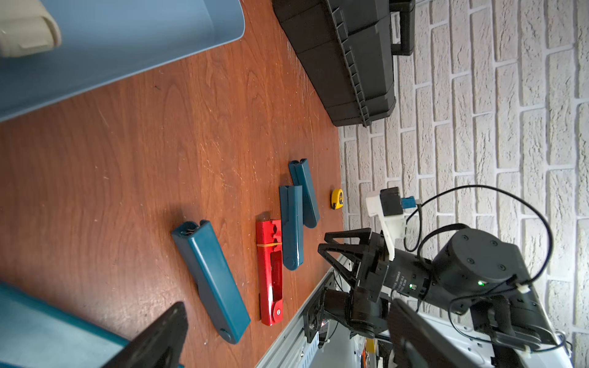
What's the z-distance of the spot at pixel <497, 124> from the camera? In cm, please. 56.9
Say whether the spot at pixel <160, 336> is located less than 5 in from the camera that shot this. Yes
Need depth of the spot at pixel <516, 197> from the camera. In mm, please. 510
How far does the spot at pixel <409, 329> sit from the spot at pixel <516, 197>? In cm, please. 67.3
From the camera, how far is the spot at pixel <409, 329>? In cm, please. 7.7
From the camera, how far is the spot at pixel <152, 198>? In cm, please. 18.6
